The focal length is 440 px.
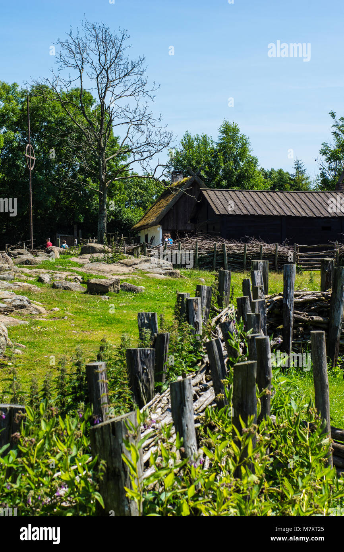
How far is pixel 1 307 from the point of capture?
952 cm

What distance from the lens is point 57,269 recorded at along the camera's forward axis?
16.5 m

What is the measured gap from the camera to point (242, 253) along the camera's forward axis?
66.0ft

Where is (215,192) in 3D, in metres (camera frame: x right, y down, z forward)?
(2.48, -4.77, 25.17)

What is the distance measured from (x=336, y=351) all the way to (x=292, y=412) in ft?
10.3

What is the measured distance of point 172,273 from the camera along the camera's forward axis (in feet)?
52.9

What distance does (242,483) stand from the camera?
7.93 ft

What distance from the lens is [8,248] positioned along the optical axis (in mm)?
22547

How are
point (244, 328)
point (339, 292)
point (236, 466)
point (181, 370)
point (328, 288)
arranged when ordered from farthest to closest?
point (328, 288) > point (339, 292) > point (244, 328) > point (181, 370) > point (236, 466)

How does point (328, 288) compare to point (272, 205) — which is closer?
point (328, 288)

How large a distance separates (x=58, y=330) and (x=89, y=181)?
32.0 meters

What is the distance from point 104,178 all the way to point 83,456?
2695cm

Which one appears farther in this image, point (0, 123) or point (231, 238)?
point (0, 123)

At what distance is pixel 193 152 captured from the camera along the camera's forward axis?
53.7 metres

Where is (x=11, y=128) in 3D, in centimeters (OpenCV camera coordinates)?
(-1370, -1261, 3759)

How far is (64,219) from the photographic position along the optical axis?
43125 mm

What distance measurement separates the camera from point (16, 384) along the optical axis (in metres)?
3.27

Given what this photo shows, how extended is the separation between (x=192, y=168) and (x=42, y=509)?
49381 mm

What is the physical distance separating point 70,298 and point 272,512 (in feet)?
31.4

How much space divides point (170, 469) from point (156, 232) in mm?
29896

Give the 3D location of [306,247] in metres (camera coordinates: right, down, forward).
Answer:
(6.64, -1.43, 21.84)

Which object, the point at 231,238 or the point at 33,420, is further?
the point at 231,238

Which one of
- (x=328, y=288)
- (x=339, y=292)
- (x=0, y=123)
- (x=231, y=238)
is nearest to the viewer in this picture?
(x=339, y=292)
